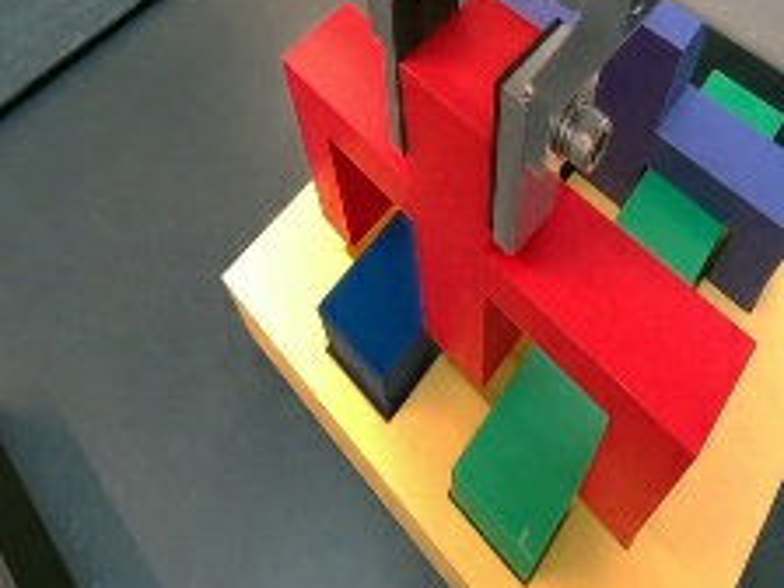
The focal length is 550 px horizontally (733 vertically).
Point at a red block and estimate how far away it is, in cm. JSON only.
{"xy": [649, 351], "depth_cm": 13.8}
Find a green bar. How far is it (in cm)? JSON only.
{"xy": [519, 477], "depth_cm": 19.2}
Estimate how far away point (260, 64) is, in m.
0.389
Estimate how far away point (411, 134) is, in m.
0.150
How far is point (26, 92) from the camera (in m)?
0.383
